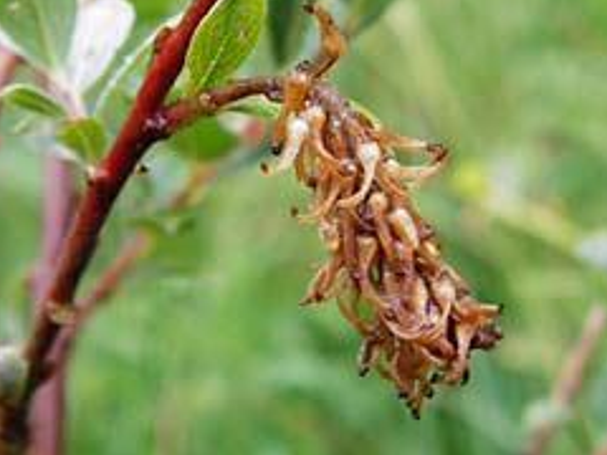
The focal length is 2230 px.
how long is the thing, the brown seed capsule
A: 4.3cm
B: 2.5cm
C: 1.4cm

B

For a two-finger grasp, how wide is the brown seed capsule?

1.2cm

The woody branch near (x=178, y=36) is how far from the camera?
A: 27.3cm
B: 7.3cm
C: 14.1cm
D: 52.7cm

C

